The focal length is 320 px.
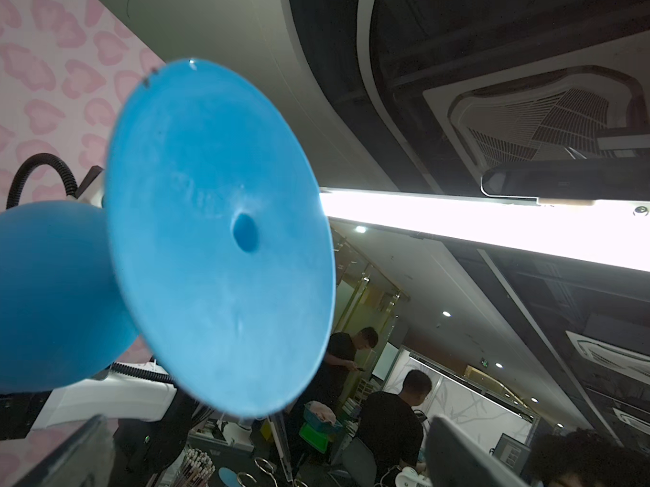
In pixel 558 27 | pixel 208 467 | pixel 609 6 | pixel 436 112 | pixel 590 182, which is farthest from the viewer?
pixel 436 112

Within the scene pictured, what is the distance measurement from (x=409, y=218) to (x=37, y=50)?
755 millimetres

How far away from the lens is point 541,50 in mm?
1651

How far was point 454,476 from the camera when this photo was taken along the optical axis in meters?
0.086

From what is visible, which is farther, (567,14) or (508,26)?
(508,26)

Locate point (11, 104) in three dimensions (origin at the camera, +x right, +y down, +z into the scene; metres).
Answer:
(-0.577, -0.242, 0.497)

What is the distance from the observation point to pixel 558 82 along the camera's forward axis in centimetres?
171.0

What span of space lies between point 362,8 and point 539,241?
159.7 centimetres

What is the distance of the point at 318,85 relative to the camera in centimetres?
239.3

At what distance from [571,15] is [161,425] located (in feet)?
6.578

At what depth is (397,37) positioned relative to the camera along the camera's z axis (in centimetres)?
199.6

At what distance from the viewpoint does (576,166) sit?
0.394m

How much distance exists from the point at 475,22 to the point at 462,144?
0.682 m

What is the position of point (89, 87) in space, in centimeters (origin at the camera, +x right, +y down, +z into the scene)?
(-47.7, -29.7, 57.6)

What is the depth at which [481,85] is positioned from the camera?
187.4cm

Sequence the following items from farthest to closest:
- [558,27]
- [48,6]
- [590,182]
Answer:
[558,27]
[48,6]
[590,182]

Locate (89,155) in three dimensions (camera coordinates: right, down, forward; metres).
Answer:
(-0.491, -0.172, 0.592)

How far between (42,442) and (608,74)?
2.301m

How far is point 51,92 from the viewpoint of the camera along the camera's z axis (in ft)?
1.757

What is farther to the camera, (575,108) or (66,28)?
(575,108)

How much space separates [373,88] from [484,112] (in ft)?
2.057

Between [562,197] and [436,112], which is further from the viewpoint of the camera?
[436,112]

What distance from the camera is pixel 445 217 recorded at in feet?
1.972
